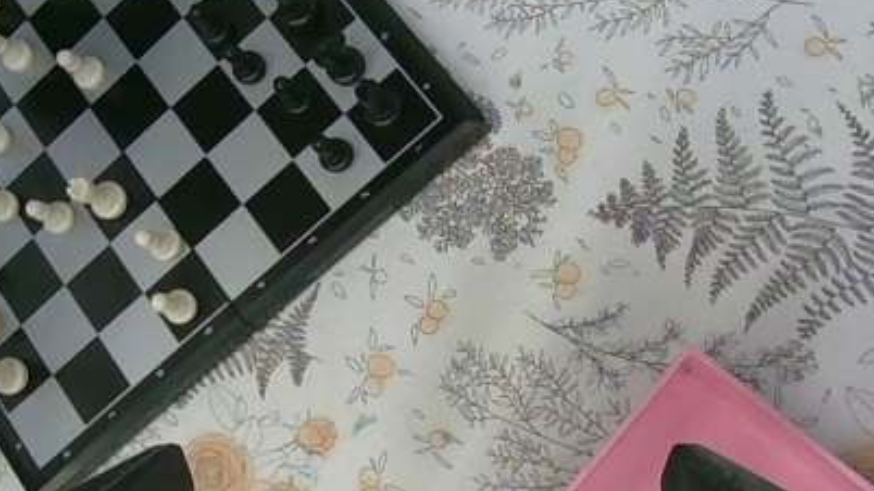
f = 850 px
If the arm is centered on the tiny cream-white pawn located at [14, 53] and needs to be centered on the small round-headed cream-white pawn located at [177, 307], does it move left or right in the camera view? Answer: Right
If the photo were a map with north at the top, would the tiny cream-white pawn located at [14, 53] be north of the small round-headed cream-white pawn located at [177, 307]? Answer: Yes
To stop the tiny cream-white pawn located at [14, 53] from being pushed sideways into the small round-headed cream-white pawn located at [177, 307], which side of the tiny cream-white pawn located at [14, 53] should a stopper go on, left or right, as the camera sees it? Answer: Right
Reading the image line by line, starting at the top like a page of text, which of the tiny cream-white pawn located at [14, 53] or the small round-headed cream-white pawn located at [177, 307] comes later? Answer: The small round-headed cream-white pawn
